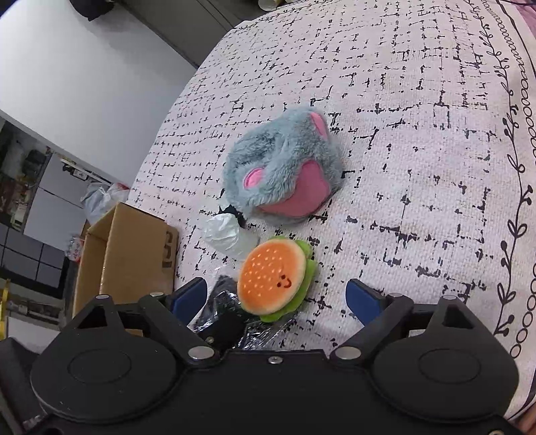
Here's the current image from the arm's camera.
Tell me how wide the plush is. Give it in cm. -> Around 9.0 centimetres
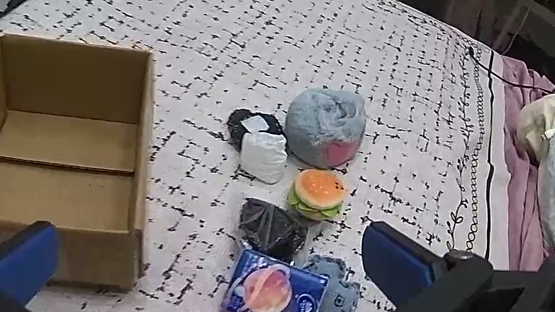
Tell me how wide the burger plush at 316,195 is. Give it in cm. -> Around 4.8 centimetres
